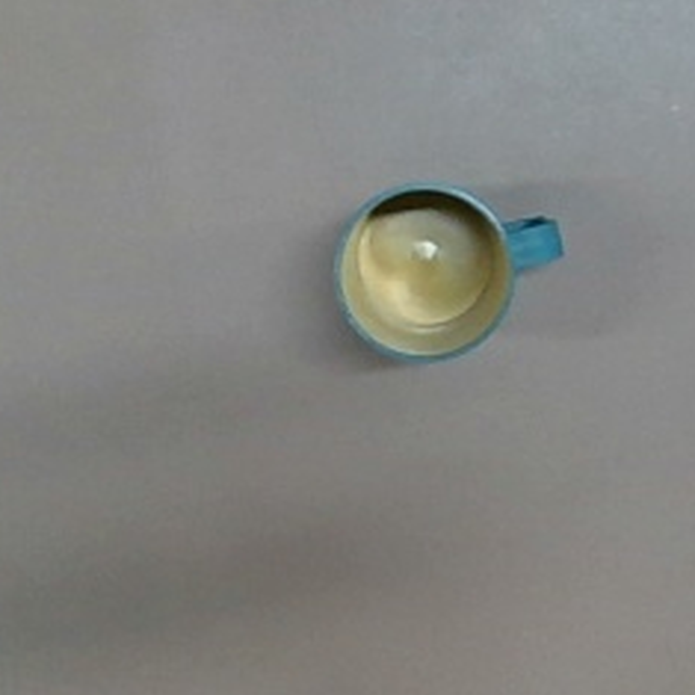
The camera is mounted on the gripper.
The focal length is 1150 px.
(1) Reading the photo left to right like a line of English text, do you come to the handle after or before the photo's centre?
Solution: After
(2) The handle lands on which side, right or left, if the image is flipped side-to-side?
Solution: Left
